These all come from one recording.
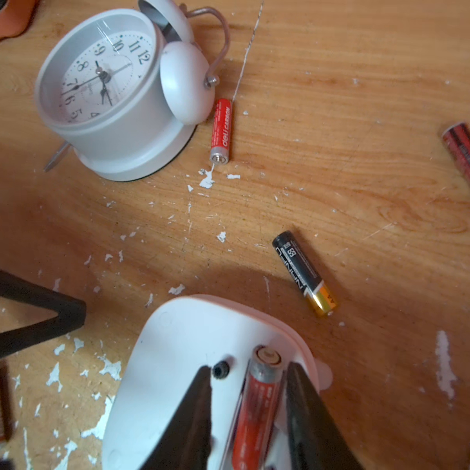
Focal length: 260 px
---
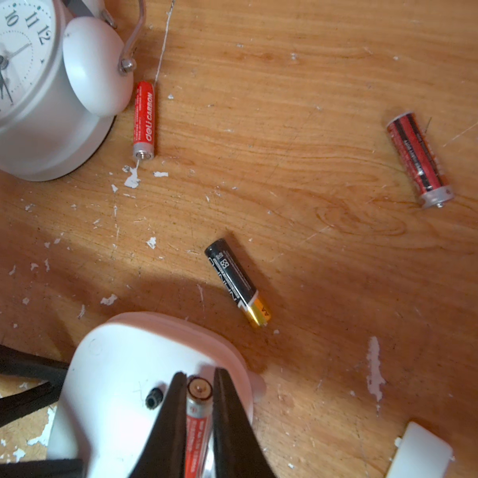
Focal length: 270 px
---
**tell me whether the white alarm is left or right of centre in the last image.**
left

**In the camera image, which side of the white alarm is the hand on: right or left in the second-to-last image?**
right

